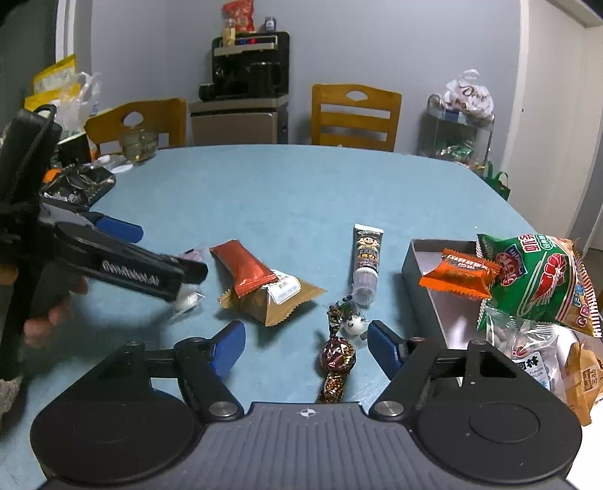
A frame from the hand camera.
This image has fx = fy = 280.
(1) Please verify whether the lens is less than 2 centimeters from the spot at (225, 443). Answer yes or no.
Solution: No.
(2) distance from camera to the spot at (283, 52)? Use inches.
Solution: It's about 43.5 inches away.
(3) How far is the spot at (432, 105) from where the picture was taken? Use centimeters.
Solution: Maybe 114.5 centimeters.
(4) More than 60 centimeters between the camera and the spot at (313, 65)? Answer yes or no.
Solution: Yes.
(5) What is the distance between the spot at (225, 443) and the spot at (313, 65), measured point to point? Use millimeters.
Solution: About 1537 millimeters, straight-line.
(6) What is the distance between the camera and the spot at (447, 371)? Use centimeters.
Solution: About 8.3 centimeters from the camera.
